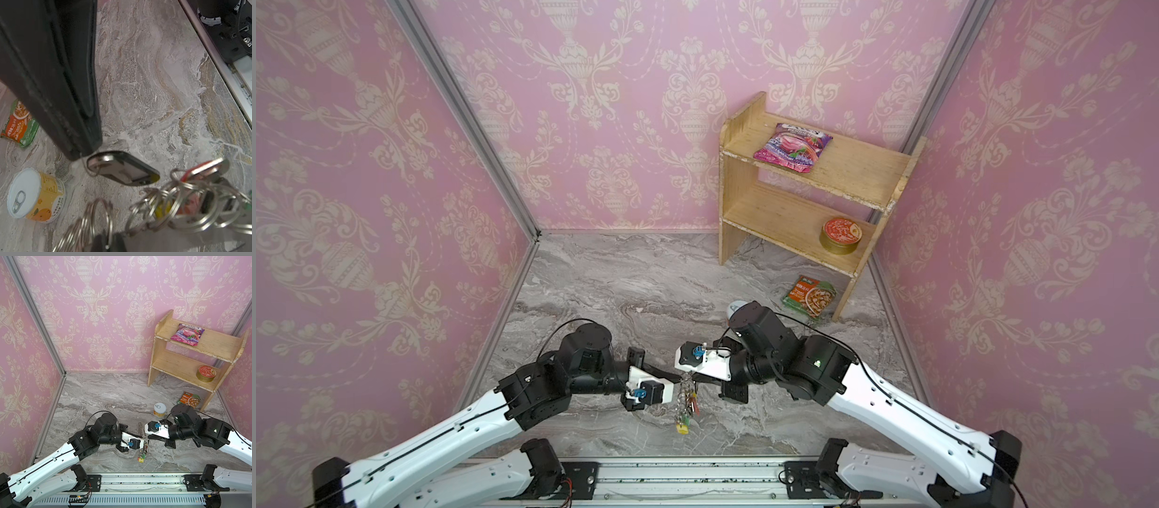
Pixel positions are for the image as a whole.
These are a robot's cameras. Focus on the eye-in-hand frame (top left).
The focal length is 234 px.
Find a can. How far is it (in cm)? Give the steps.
Pixel: (35, 196)
Edge pixels: (8, 189), (65, 201)
Size in the image = sqrt((65 - 8)^2 + (201 - 189)^2) = 58 px
Actual size ≈ 9.7 cm
Distance from the camera = focal length * actual size / size in the image = 234 * 9.7 / 58 = 39.1 cm
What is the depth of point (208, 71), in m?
0.36
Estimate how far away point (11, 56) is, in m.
0.07
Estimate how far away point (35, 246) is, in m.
0.40
